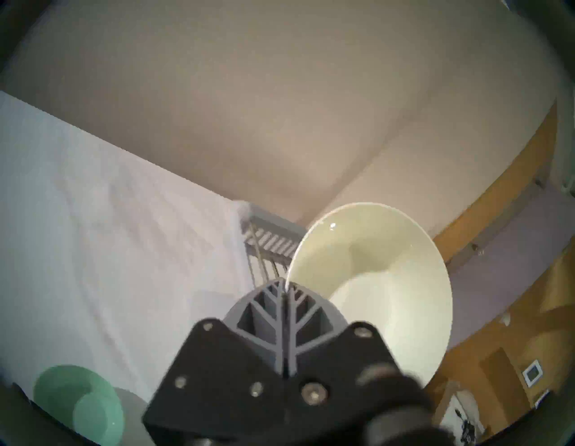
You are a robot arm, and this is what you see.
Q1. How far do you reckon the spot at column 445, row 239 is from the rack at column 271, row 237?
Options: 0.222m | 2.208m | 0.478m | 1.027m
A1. 1.027m

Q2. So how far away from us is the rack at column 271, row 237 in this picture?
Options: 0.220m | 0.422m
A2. 0.422m

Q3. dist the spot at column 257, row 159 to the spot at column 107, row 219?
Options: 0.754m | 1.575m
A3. 0.754m

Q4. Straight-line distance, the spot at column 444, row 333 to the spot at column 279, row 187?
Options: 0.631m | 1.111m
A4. 1.111m

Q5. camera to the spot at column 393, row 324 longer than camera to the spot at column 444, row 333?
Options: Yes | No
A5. Yes

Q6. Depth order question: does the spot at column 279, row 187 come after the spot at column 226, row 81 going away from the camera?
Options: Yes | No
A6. Yes

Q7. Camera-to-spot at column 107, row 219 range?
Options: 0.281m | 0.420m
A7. 0.420m

